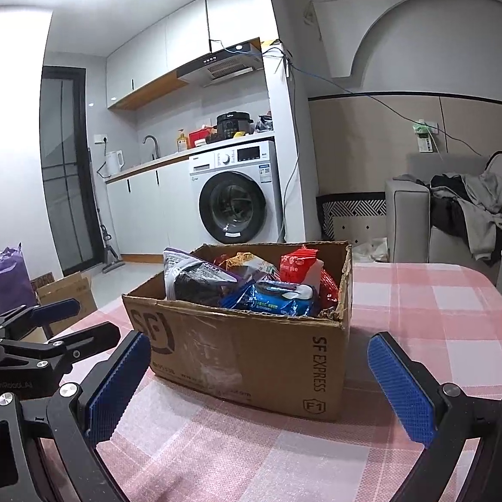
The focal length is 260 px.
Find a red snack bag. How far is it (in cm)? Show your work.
Pixel: (296, 263)
Edges: (281, 262), (311, 266)
Size in pixels = sqrt((311 - 281)**2 + (266 - 262)**2) = 30 px
True size ~ 3.3 cm
Distance from the camera = focal length * true size / size in pixels = 260 * 3.3 / 30 = 28.6 cm
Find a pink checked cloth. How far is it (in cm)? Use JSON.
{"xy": [186, 455], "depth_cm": 18.1}
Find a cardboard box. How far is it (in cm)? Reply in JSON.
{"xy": [269, 362], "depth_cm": 20.1}
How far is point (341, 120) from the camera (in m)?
2.30
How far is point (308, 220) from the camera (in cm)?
223.9
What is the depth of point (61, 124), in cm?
224.3
